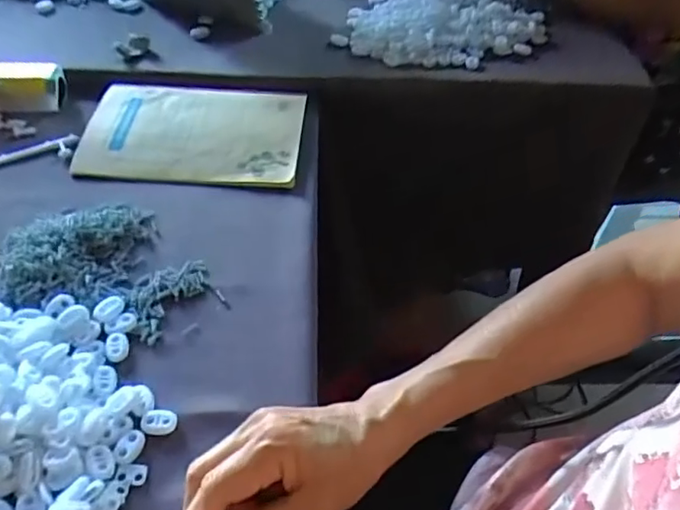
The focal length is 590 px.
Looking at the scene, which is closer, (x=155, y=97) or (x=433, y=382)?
(x=433, y=382)

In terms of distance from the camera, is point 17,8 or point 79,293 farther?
point 17,8

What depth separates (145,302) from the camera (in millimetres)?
450

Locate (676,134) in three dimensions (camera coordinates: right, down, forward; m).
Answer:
(0.475, -0.170, 0.818)

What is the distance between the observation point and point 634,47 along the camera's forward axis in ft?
2.448

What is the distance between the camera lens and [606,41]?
725 millimetres

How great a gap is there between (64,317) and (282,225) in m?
0.191

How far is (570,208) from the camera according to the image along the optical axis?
0.833 meters

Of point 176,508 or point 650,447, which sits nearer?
point 650,447

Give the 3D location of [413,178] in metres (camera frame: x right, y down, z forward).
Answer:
(0.092, -0.096, 0.733)

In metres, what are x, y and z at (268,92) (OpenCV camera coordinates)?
(-0.077, -0.175, 0.638)

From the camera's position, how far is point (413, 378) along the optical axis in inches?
14.63

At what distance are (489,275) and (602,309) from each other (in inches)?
27.21

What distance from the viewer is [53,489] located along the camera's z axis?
13.71 inches

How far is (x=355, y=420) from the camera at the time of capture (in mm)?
340

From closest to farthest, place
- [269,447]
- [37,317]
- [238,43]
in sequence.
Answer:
1. [269,447]
2. [37,317]
3. [238,43]

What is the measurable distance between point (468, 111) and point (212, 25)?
336mm

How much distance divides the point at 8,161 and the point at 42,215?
9.0 centimetres

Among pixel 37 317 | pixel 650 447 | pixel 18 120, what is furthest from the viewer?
pixel 18 120

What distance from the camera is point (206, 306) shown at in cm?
45.2

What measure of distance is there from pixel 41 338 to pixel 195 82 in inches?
14.02

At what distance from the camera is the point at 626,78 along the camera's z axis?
768 mm

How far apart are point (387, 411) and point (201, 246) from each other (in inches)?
8.90
